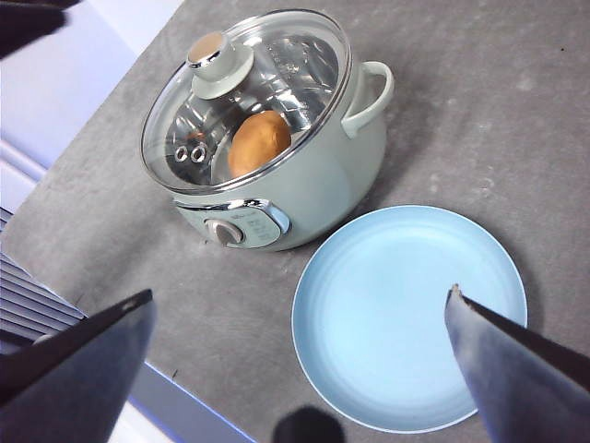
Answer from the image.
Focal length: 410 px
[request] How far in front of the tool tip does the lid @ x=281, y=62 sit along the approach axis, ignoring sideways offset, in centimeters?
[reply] 39 cm
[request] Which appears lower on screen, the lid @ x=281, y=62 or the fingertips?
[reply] the fingertips
